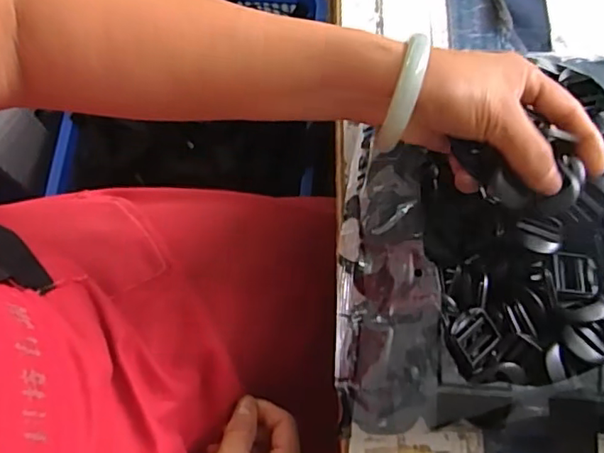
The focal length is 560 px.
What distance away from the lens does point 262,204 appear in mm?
486

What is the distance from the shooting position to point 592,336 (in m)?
0.335

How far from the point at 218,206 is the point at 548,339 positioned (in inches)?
10.98

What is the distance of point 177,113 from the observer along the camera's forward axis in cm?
35.1

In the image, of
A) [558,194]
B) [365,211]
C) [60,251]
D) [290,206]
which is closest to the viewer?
[558,194]

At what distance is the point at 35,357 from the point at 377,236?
21.5 cm

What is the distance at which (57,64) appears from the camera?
0.312 metres

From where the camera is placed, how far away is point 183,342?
41.2cm

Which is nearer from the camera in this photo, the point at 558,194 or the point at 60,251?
the point at 558,194

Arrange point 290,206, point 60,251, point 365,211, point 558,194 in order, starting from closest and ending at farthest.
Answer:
point 558,194 → point 365,211 → point 60,251 → point 290,206

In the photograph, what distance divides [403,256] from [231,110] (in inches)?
5.58

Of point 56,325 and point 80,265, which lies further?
point 80,265

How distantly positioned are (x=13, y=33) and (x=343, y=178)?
22.9cm

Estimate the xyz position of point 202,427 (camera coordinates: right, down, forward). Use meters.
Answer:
(-0.072, 0.145, 0.408)

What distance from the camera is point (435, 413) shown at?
1.087 ft

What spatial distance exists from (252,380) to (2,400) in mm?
198

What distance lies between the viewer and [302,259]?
1.599ft

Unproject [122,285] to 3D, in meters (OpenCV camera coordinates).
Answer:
(-0.132, 0.043, 0.416)

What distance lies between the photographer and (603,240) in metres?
0.364

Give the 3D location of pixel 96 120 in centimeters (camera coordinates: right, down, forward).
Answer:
(-32.7, -16.9, 90.0)

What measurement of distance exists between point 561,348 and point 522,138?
12.8 cm

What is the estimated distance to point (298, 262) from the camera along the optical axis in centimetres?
48.6

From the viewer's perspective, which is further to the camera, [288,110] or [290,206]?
[290,206]
